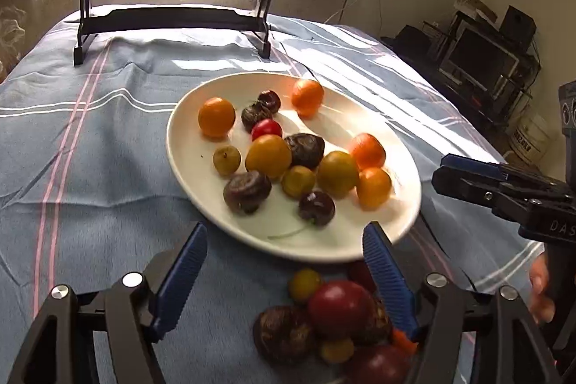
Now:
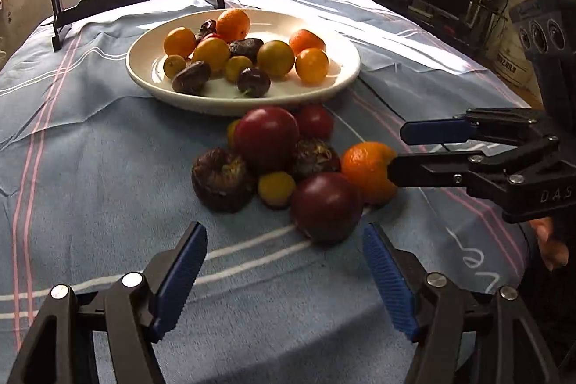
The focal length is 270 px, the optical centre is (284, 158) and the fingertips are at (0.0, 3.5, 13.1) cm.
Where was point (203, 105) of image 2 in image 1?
[265, 247]
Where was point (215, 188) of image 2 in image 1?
[283, 356]
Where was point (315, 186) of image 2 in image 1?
[376, 361]
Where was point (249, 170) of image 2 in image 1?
[315, 336]
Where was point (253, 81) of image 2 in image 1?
[317, 210]
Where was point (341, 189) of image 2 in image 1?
[397, 364]
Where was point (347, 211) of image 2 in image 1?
[398, 383]
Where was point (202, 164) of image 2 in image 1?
[270, 331]
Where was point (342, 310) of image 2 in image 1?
out of view
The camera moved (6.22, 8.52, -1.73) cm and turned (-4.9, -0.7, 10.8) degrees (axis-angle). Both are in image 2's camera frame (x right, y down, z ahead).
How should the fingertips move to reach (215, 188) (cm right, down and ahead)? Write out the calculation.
In image 1: (283, 356)
Lens distortion: too large to triangulate
Estimated depth ≈ 15.4 cm
Right of the camera ≈ -4.1 cm
Down from the camera ≈ 1.7 cm
Offset = (right, down, depth) − fingertips = (-4.1, 1.7, 15.4) − (0.0, 3.5, 13.1) = (-4.1, -1.8, 2.3) cm
Between the fingers? no
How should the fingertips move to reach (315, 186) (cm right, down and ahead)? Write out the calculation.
In image 1: (376, 361)
Lens distortion: too large to triangulate
Estimated depth ≈ 14.3 cm
Right of the camera = (x − centre x) × depth / focal length = (315 − 284) × 14.3 / 270 = 1.6 cm
Down from the camera = (y − centre y) × depth / focal length = (186 − 158) × 14.3 / 270 = 1.5 cm
Offset = (right, down, depth) − fingertips = (1.6, 1.5, 14.3) − (0.0, 3.5, 13.1) = (1.6, -2.0, 1.2) cm
Between the fingers? no
